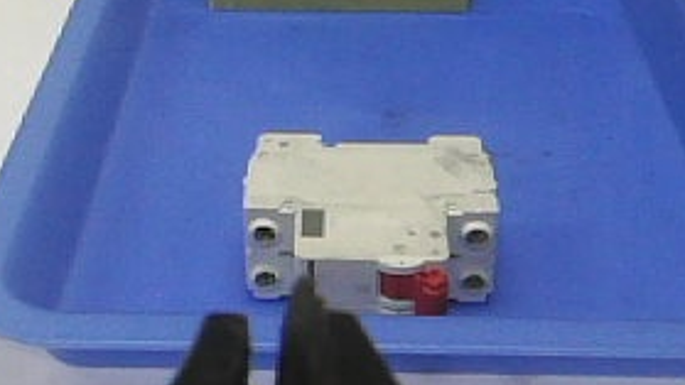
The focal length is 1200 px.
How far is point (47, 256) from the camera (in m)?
0.38
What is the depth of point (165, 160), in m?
0.45
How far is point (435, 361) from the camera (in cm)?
33.6
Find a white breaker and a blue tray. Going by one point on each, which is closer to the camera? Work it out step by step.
White breaker: pixel (389, 221), depth ~ 35.3 cm
Blue tray: pixel (678, 241), depth ~ 39.7 cm
Compare the depths: 35.3 < 39.7
Closer to the camera: white breaker
